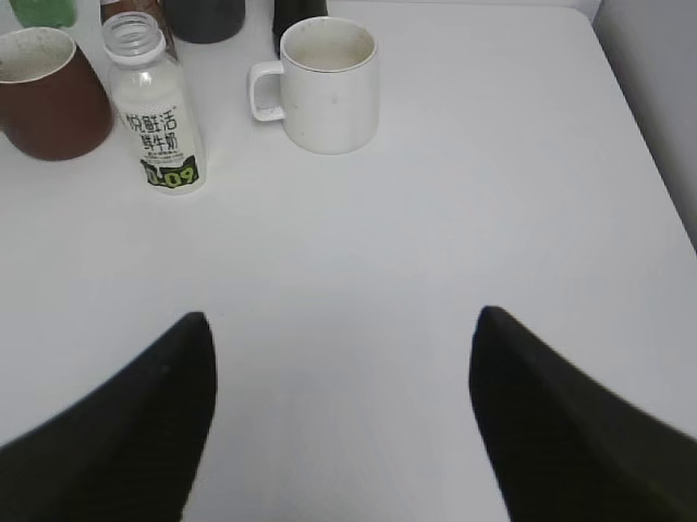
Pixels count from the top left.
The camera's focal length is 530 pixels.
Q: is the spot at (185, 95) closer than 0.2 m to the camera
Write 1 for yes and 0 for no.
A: 0
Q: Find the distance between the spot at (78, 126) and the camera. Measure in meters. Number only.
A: 0.453
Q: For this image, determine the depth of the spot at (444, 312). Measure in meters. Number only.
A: 0.390
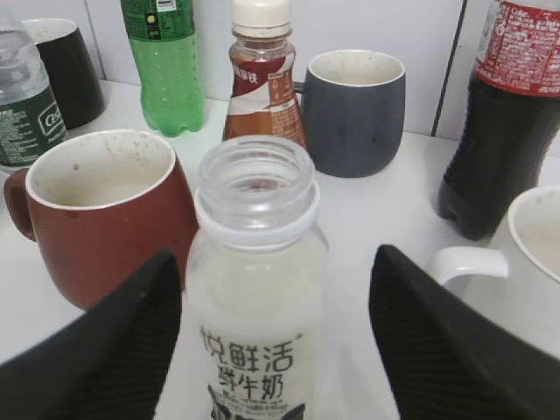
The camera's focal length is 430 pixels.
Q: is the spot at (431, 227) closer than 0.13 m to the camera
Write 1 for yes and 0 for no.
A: 0
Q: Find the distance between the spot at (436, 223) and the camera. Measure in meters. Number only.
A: 0.315
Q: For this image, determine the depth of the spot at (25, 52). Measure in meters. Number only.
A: 0.311
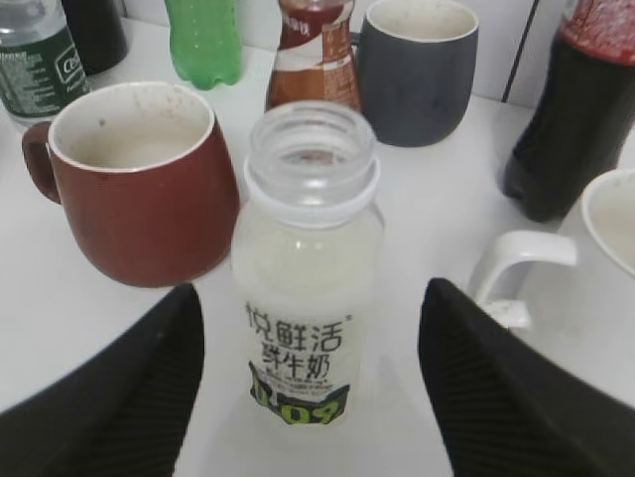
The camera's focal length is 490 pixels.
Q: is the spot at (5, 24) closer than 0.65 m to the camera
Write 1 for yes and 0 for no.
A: 1
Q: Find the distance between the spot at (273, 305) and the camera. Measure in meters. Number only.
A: 0.150
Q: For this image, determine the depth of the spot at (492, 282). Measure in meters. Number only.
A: 0.207
